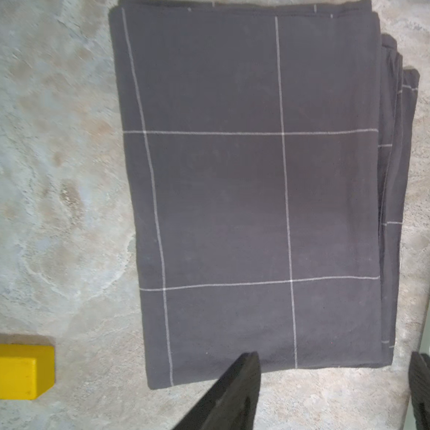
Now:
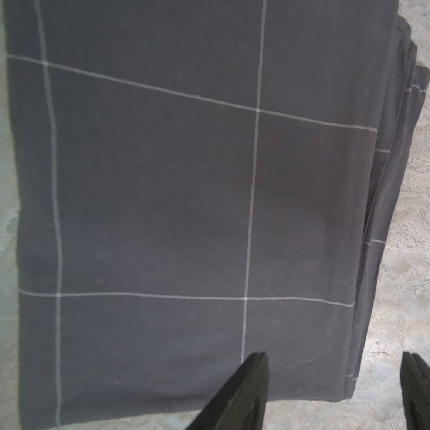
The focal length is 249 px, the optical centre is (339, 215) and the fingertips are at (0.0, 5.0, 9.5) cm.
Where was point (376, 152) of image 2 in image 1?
[380, 148]
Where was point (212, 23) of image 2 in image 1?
[244, 79]
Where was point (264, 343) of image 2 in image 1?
[310, 317]
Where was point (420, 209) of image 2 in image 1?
out of view
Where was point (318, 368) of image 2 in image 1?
[357, 336]
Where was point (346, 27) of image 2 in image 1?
[341, 56]
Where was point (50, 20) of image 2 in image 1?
[145, 103]
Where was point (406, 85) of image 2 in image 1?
[397, 88]
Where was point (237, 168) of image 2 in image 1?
[273, 180]
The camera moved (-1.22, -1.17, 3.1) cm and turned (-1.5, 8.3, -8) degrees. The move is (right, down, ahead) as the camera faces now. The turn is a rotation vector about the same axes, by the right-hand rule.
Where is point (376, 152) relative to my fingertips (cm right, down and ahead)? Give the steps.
In image 1: (380, 148)
Lens distortion: small
Without the rotation = (380, 148) rotated by (1.5, -8.3, 8) degrees = (353, 146)
Shift in x = 353 − 376 = -23 px
Pixels from centre = 353 − 339 = 14 px
Depth = (focal length × move right − pixels from centre × move ahead) / shift = (249 × (-1.22) − 14 × 3.1) / (-23) = (-303.78 − 43.4) / (-23) = -347.18 / (-23) = 15.1 cm
Right of the camera ≈ 2.2 cm
Down from the camera ≈ -3.5 cm
From the fingertips = (right, down, depth) − fingertips = (2.2, -3.5, 15.1) − (0.0, 5.0, 9.5) = (2.2, -8.5, 5.6) cm
Is that point where the fingertips would close? no
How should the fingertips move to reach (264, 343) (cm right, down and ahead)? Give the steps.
In image 1: (310, 317)
Lens distortion: small
Without the rotation = (310, 317) rotated by (1.5, -8.3, 8) degrees = (259, 305)
Shift in y = 305 − 343 = -38 px
Pixels from centre = 305 − 215 = 90 px
Depth = (focal length × move down − pixels from centre × move ahead) / shift = (249 × (-1.17) − 90 × 3.1) / (-38) = (-291.33 − 279) / (-38) = -570.33 / (-38) = 15.0 cm
Right of the camera ≈ -4.6 cm
Down from the camera ≈ 7.3 cm
From the fingertips = (right, down, depth) − fingertips = (-4.6, 7.3, 15.0) − (0.0, 5.0, 9.5) = (-4.6, 2.3, 5.5) cm
Is that point where the fingertips would close? no
